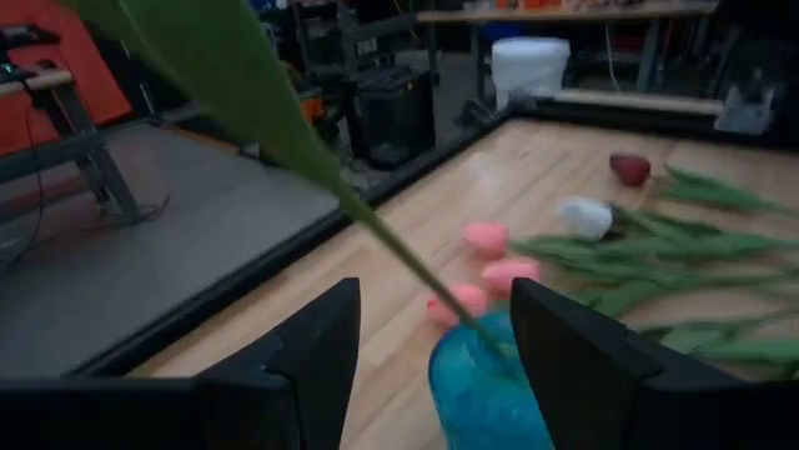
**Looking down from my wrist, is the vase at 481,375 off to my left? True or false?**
False

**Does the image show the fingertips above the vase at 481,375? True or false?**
True

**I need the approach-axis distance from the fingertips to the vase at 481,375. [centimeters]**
4.5 centimeters

